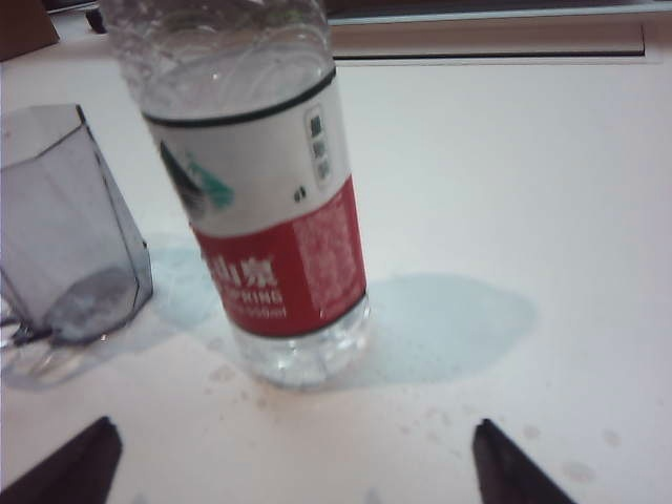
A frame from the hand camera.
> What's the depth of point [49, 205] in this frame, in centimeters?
Around 21.6 centimeters.
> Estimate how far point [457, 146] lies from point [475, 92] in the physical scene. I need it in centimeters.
Roughly 10.2 centimeters in a straight line.
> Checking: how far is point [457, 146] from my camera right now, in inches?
14.4 inches or so.
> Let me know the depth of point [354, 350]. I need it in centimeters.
The depth is 21.3 centimeters.
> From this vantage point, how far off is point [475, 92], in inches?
About 17.3 inches from the camera.
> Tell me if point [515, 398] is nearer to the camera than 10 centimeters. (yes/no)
no
